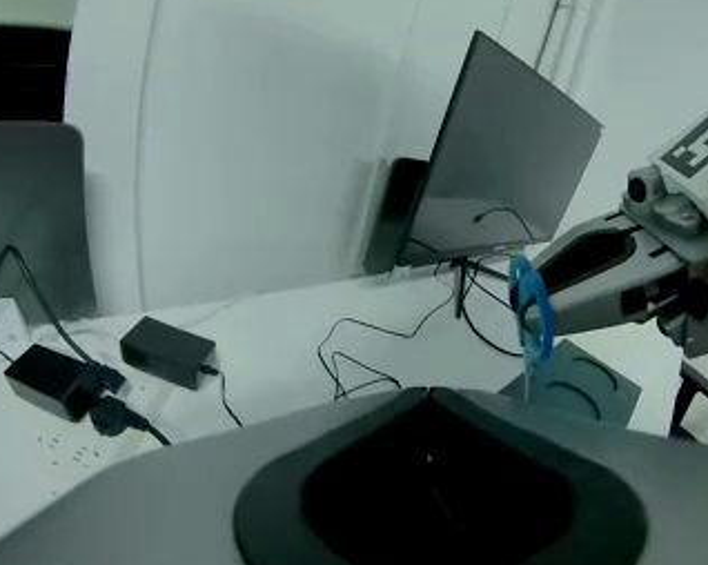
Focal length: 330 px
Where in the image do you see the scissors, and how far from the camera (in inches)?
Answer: (535,310), 7.4 in
